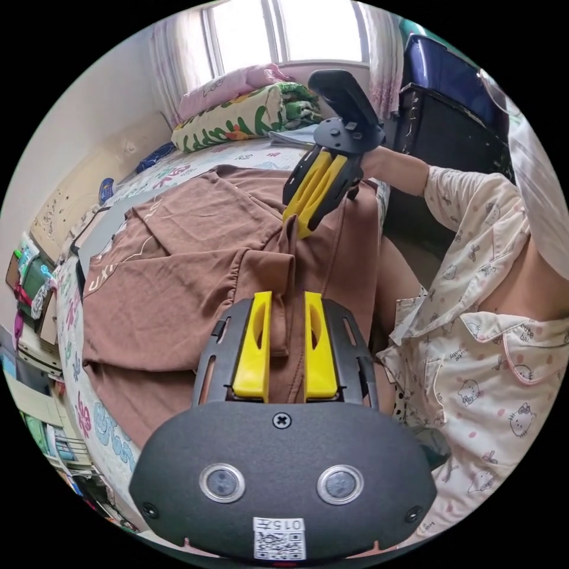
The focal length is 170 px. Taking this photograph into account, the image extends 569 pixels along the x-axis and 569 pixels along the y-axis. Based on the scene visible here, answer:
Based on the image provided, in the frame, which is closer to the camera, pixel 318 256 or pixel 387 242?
pixel 318 256

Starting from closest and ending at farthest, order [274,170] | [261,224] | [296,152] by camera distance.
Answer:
[261,224] < [274,170] < [296,152]

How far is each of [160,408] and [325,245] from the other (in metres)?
0.354

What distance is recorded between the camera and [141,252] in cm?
32.2

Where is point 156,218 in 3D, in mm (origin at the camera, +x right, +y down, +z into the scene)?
(-378, -208, 367)

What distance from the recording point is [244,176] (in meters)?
0.421

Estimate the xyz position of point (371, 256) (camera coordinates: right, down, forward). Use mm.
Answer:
(128, -52, 233)

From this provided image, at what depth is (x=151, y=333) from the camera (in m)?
0.212

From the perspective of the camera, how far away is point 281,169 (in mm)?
460

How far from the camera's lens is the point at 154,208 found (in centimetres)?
41.0

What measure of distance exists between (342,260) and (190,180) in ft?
1.900

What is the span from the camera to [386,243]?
525mm

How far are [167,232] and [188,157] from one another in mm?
1055

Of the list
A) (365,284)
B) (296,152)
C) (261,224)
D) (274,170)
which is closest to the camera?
(365,284)

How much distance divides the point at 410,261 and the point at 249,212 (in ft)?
2.855

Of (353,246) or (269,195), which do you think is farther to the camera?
(269,195)

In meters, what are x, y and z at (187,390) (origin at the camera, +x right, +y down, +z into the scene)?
(-0.138, 0.138, 0.182)

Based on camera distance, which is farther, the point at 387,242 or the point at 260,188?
the point at 387,242

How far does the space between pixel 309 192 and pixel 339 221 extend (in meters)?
0.104

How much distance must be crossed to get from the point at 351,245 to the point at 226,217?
0.247 m

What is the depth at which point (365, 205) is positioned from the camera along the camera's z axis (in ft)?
0.951

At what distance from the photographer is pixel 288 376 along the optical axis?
0.524 feet

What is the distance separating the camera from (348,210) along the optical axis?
283 millimetres
